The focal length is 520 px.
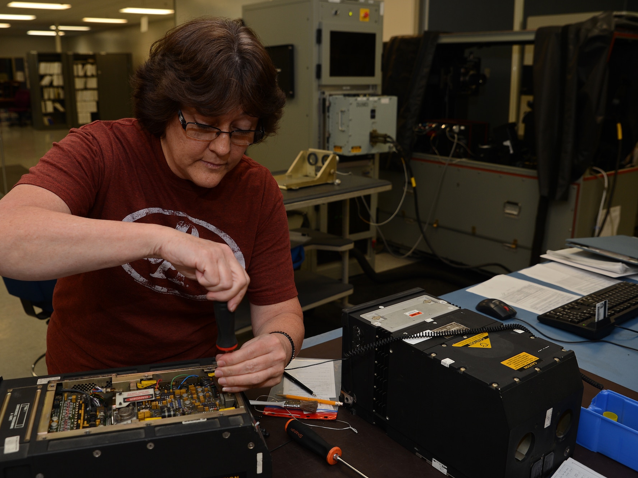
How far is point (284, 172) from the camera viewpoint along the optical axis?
3.27 m

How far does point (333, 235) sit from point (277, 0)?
161 cm

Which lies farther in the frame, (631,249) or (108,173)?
(631,249)

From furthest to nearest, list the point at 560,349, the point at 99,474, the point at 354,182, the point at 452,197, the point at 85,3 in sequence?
the point at 85,3, the point at 452,197, the point at 354,182, the point at 560,349, the point at 99,474

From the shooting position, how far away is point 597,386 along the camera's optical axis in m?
1.12

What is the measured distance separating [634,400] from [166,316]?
944 mm

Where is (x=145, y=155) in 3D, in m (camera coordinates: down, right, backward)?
(-0.17, -0.36, -1.09)

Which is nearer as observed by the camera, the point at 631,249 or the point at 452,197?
the point at 631,249

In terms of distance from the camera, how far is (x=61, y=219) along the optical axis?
0.80 meters

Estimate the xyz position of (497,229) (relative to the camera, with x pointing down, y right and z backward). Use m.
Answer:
(-0.06, 1.21, -3.57)

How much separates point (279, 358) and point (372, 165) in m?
2.92

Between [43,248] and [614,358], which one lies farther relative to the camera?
[614,358]

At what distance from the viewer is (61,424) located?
2.37ft

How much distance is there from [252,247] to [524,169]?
2.68 metres

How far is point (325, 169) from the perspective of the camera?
293 centimetres

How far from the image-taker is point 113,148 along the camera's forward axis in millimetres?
1061

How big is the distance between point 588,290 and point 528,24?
3.47m

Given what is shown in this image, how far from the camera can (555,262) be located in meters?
1.95

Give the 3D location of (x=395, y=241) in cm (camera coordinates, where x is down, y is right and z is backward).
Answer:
(2, 63, -433)

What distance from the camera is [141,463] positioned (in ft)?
2.22

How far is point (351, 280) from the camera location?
12.8 feet

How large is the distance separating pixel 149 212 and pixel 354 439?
0.61 metres

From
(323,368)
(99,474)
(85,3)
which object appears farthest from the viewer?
(85,3)
